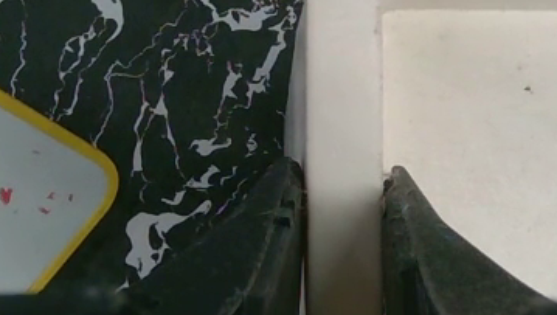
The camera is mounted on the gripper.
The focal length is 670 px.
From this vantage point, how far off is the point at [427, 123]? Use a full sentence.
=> Along the camera's viewing axis, the point at [427, 123] is 162 millimeters out.
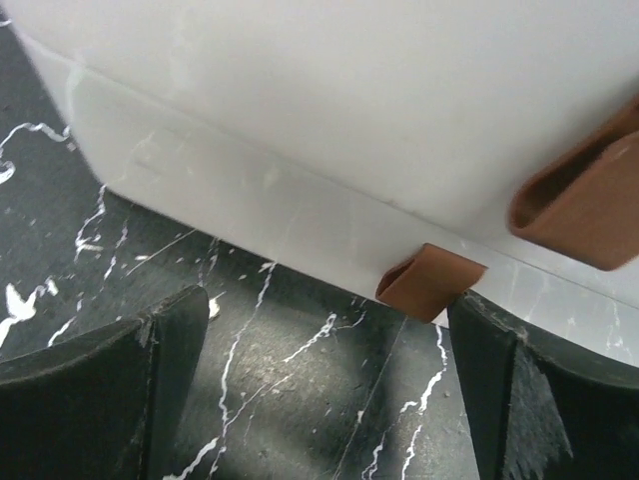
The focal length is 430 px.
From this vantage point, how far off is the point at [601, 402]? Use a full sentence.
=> Along the camera's viewing axis, the point at [601, 402] is 59 millimeters out.
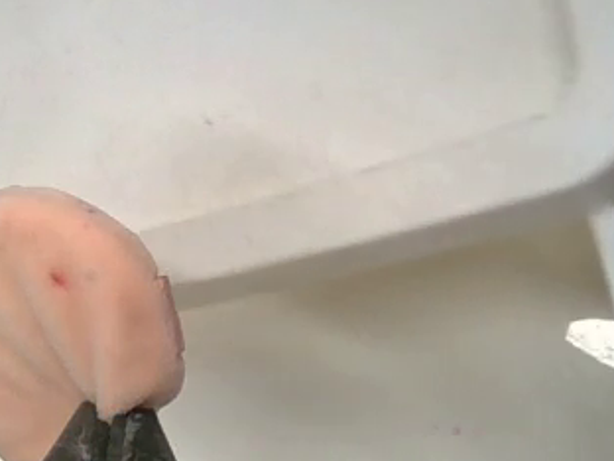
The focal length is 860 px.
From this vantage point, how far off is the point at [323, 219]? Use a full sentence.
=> Along the camera's viewing axis, the point at [323, 219] is 189 millimeters out.
